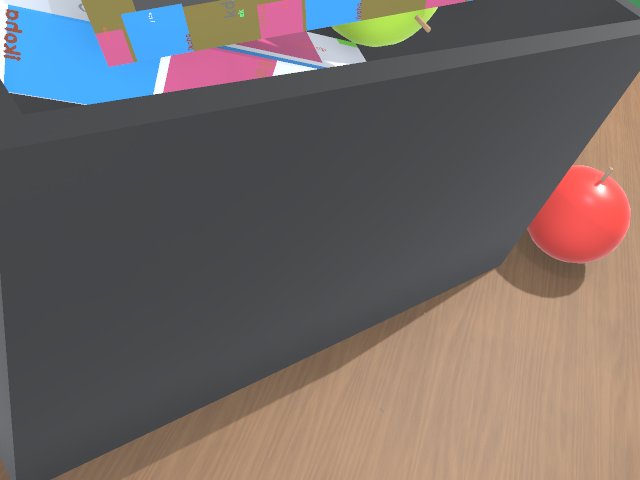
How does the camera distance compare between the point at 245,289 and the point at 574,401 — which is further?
the point at 574,401

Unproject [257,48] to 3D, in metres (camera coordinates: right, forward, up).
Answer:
(-0.028, 0.300, 0.087)

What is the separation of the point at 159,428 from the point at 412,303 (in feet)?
0.512

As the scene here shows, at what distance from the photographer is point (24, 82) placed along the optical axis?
0.275 m

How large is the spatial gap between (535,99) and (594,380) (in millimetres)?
185

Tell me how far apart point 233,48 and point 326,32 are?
7.29 inches

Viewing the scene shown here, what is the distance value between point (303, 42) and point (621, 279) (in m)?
0.278

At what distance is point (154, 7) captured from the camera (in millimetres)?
248

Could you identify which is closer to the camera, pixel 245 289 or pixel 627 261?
pixel 245 289

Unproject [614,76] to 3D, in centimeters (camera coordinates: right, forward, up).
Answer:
(13.8, 31.1, 7.7)

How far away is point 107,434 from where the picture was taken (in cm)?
26.0

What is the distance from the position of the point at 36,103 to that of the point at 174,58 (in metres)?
0.122

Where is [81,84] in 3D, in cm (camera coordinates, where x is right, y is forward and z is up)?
(-10.1, 28.1, 6.6)

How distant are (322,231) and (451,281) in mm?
162

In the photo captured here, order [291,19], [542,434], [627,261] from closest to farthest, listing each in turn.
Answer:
[291,19]
[542,434]
[627,261]

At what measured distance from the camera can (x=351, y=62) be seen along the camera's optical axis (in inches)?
12.78

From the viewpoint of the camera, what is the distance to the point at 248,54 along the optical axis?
292mm

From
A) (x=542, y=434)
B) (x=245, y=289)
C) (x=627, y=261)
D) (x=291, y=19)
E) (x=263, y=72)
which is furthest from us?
(x=627, y=261)

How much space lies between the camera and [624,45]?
0.292m

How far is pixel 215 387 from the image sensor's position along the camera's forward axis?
0.955 ft

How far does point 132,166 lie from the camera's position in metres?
0.163

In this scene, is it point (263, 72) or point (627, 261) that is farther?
point (627, 261)

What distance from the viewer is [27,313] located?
179 mm
